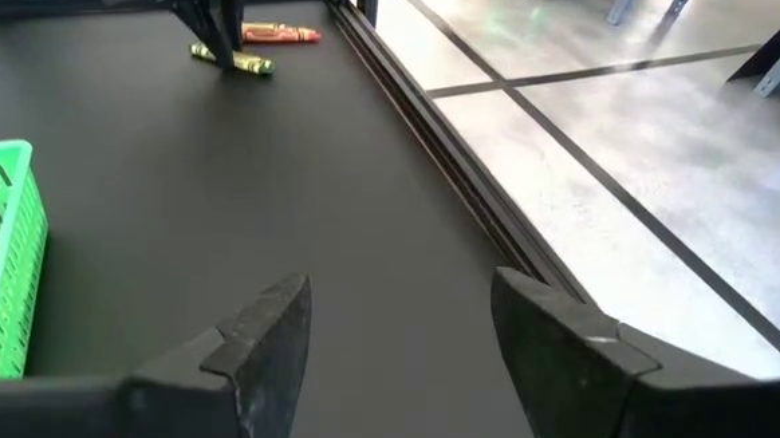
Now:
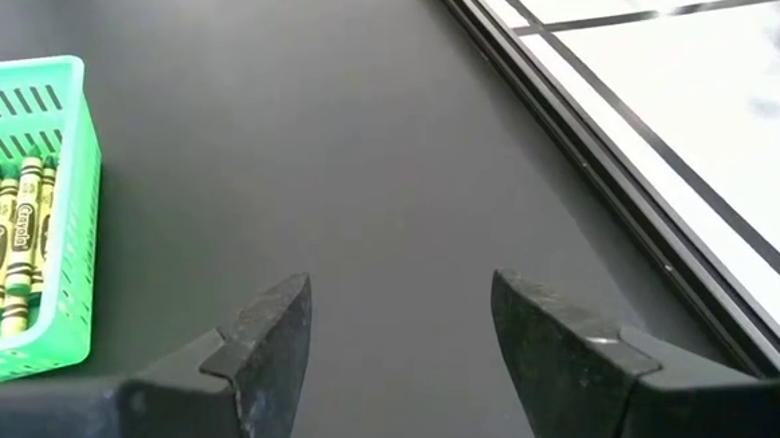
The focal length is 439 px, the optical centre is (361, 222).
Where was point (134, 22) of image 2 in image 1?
[93, 100]
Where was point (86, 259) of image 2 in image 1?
[21, 322]
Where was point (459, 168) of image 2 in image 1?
[380, 228]
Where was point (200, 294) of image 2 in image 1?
[130, 352]
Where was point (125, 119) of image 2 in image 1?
[75, 191]
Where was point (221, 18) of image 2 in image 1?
[174, 95]
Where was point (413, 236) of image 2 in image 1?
[333, 292]
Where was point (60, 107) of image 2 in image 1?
[10, 184]
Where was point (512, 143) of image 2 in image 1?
[430, 205]
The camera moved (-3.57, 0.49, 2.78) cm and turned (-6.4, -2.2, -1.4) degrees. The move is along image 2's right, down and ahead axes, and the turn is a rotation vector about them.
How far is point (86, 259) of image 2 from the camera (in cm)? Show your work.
In image 1: (21, 322)
Lens distortion: small
With the camera's turn undone = (21, 322) rotated by (6.4, 2.2, 1.4) degrees = (51, 262)
Shift in x = 51 - 86 = -35 px
Pixels from centre = 51 - 361 = -310 px
Depth = (focal length × move right - pixels from centre × move ahead) / shift = (439 × (-3.57) - (-310) × 2.78) / (-35) = (-1567.23 - (-861.8)) / (-35) = -705.43 / (-35) = 20.2 cm
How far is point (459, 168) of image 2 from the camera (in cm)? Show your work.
In image 1: (380, 228)
Lens distortion: small
With the camera's turn undone = (380, 228) rotated by (6.4, 2.2, 1.4) degrees = (398, 179)
Shift in x = 398 - 459 = -61 px
Pixels from centre = 398 - 361 = 37 px
Depth = (focal length × move right - pixels from centre × move ahead) / shift = (439 × (-3.57) - 37 × 2.78) / (-61) = (-1567.23 - 102.86) / (-61) = -1670.09 / (-61) = 27.4 cm
